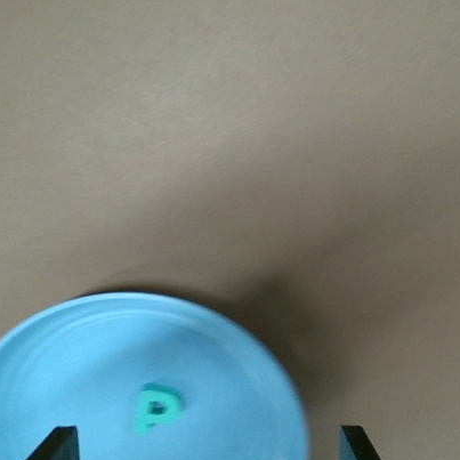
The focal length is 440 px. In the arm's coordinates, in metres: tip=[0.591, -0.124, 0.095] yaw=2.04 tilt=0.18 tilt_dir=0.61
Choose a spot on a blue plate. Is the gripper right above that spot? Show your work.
Blue plate: pixel (247, 366)
Spot straight below the gripper: (216, 338)
Gap right in the image ≈ 0.017 m
Gap up in the image ≈ -0.019 m
Image right, in the arm's axes = (cos(yaw), sin(yaw)) = (cos(2.04), sin(2.04)) = (-0.452, 0.892)
Image up, in the arm's axes = (-sin(yaw), cos(yaw)) = (-0.892, -0.452)
Move = gap right × image right + gap up × image up = 0.017 × (-0.452, 0.892) + (-0.019) × (-0.892, -0.452) = (0.009, 0.024) m
New position = tip + move = (0.591, -0.124) + (0.009, 0.024) = (0.600, -0.100) m
Length of the move = √(0.009² + 0.024²) = 0.026 m
Lined up (within 0.02 m)? 0.026 ≥ 0.02, so no
